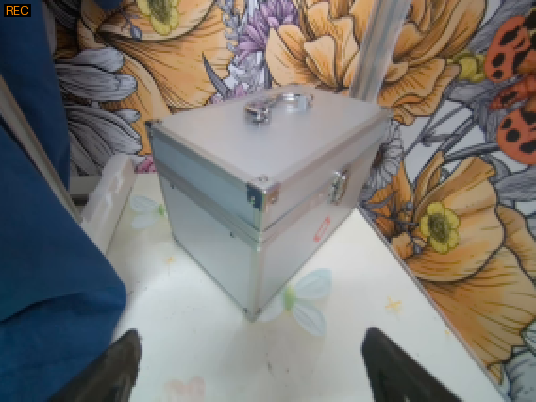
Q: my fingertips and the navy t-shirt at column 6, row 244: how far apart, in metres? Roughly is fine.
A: 0.19 m
